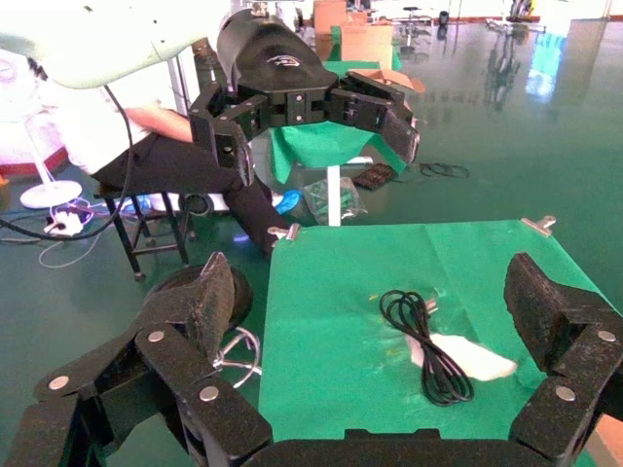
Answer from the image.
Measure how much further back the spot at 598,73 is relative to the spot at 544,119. 0.94 m
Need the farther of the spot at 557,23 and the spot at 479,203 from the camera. The spot at 557,23
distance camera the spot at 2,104 2.59 m
